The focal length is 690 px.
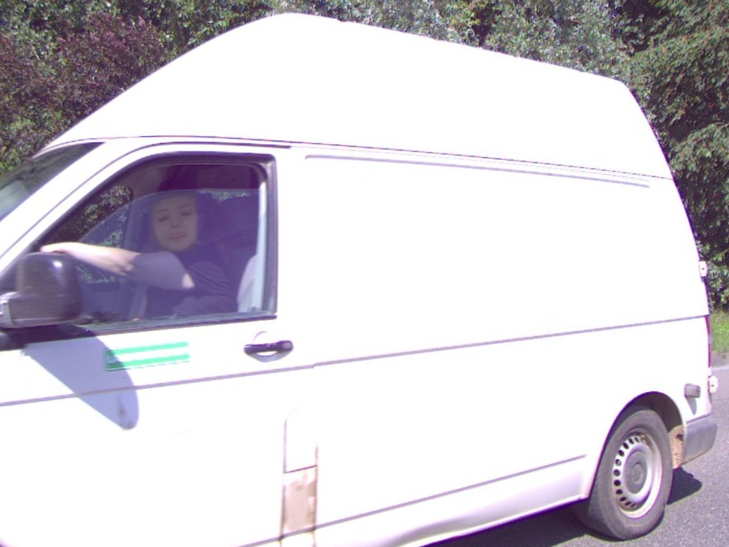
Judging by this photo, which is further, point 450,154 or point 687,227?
point 687,227

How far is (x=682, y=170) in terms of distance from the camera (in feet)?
14.3

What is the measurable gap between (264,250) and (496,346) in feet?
3.59

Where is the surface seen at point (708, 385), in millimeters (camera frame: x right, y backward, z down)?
(2041, -4523, 641)

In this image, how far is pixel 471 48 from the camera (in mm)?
3373

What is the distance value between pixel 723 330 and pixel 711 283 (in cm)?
27

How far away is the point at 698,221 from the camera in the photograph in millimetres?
4405

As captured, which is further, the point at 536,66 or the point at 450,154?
the point at 536,66

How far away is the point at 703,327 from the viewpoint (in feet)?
13.8

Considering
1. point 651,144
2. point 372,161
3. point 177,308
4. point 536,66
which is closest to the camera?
point 177,308

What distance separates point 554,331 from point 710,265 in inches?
61.4

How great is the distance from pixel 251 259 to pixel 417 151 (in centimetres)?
101

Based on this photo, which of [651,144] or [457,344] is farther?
[651,144]

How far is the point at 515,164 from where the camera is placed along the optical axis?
3400mm

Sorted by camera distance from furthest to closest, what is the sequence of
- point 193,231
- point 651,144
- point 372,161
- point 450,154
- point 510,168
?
point 651,144 > point 510,168 > point 450,154 > point 372,161 > point 193,231

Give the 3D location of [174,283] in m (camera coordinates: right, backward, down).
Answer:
(-0.64, -2.24, 0.04)

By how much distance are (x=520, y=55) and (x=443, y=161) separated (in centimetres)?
89

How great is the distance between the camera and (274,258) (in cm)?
251

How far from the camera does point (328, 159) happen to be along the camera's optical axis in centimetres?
268

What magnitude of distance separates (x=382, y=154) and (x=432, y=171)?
312 mm

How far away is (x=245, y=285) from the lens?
222cm

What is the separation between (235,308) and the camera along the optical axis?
2249mm

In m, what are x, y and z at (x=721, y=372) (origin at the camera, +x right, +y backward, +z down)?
(2.03, -4.33, 0.54)
